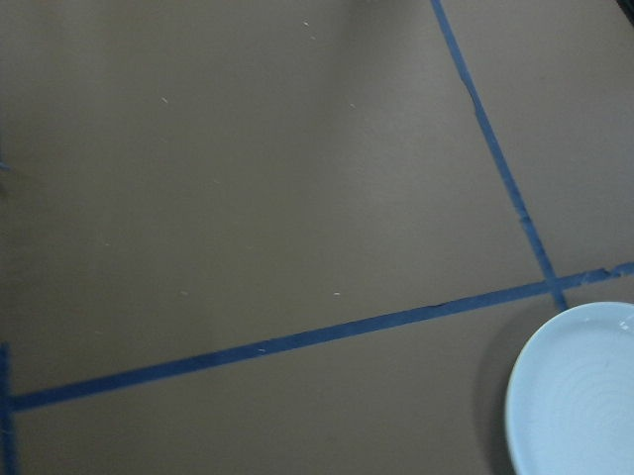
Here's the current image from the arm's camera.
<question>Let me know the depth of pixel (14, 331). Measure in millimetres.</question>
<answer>307</answer>
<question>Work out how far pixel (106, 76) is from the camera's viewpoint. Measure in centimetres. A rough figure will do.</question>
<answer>38</answer>
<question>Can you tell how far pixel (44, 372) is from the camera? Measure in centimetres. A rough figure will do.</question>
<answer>30</answer>
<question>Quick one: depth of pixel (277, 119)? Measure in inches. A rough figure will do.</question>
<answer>15</answer>
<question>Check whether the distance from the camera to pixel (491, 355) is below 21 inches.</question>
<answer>yep</answer>
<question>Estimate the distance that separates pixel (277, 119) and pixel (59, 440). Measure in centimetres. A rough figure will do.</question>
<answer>28</answer>
